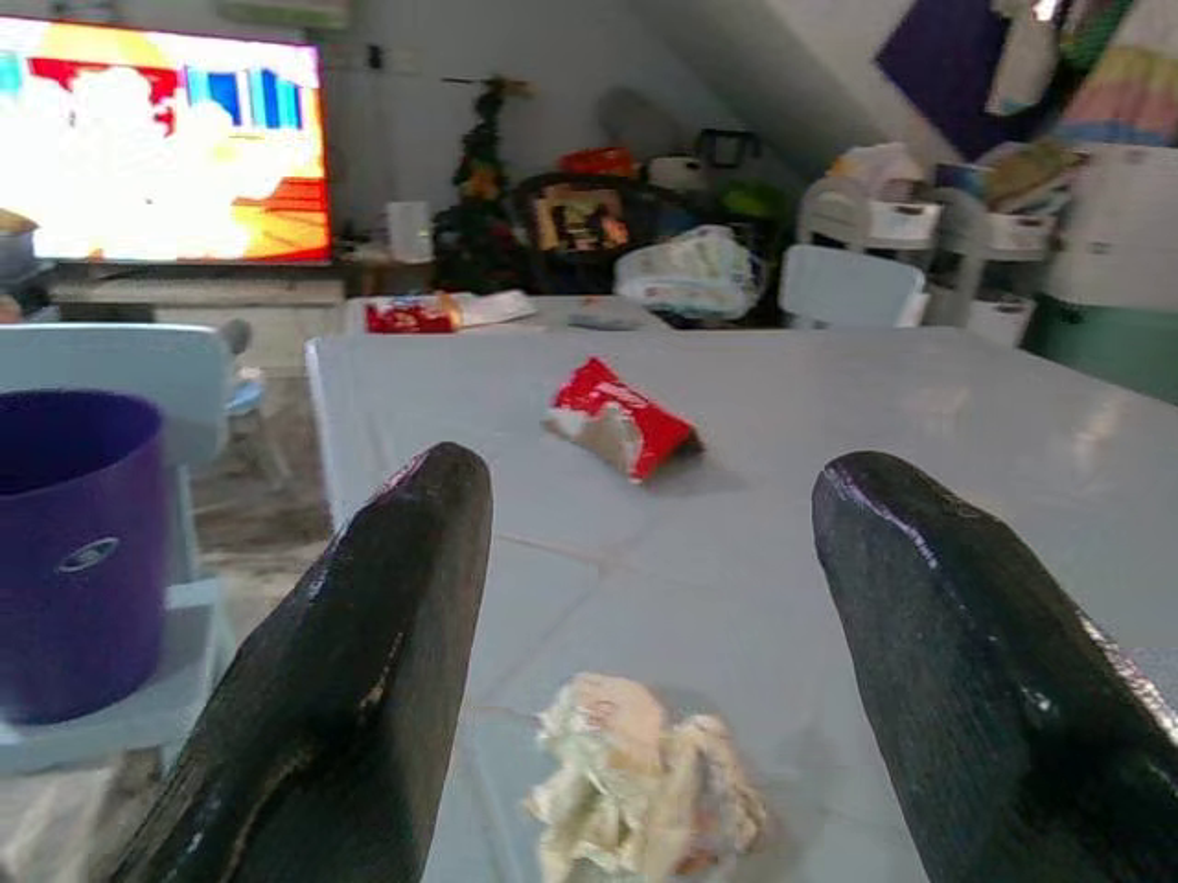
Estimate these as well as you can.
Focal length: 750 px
[INFO] the red wrapper at pixel (602, 414) measured width: 46 millimetres.
[INFO] the red wrapper at pixel (602, 414) distance from lens: 477 millimetres.
